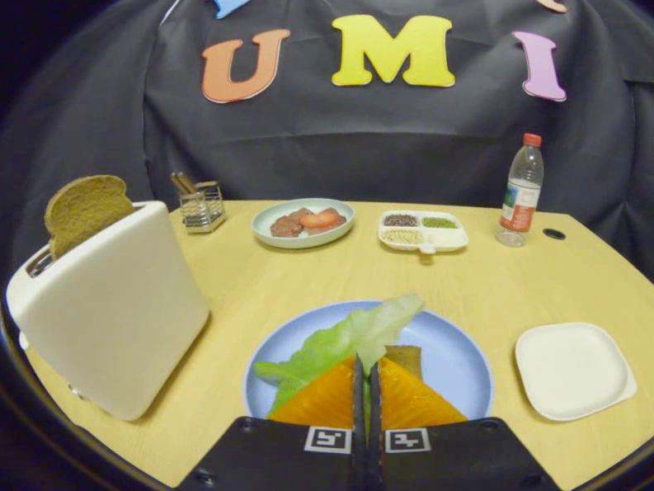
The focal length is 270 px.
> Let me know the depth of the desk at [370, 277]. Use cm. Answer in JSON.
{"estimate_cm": 37.9}
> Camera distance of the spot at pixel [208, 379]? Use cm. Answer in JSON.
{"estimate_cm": 21.9}
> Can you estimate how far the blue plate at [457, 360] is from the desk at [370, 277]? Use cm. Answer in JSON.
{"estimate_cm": 19.8}
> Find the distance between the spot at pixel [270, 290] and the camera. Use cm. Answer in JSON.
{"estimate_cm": 36.7}
